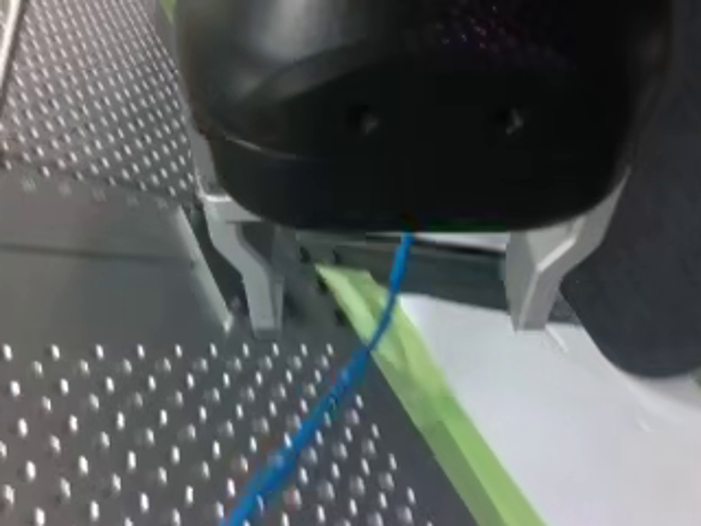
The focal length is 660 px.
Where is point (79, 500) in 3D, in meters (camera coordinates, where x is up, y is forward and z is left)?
(-0.092, 0.256, 0.105)

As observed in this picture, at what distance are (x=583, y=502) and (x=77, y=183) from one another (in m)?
0.37

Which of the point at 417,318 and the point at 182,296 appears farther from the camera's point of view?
the point at 417,318

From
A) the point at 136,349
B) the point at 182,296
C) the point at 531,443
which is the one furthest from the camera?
the point at 531,443

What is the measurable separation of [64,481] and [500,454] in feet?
0.85

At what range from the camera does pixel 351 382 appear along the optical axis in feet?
1.28

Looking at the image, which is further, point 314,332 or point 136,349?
point 314,332

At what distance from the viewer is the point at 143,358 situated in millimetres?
326

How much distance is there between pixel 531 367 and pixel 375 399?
7.09 inches

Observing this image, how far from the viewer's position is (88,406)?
0.951ft

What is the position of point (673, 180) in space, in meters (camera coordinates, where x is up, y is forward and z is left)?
(0.070, 0.575, -0.276)

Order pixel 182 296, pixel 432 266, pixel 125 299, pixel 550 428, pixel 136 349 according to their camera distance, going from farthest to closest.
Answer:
1. pixel 432 266
2. pixel 550 428
3. pixel 182 296
4. pixel 125 299
5. pixel 136 349

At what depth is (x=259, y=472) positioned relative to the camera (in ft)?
1.01

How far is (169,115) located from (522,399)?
346 mm

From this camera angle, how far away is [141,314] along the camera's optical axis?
348mm

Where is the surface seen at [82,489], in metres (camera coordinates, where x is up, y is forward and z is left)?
(-0.089, 0.260, 0.105)

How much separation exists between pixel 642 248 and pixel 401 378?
0.985 ft

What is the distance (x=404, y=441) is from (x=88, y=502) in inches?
6.99

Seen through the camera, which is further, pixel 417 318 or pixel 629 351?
pixel 629 351

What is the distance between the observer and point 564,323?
0.61 m

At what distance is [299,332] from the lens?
403 mm

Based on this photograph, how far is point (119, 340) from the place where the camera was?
0.33 m

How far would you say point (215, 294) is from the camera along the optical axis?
388mm
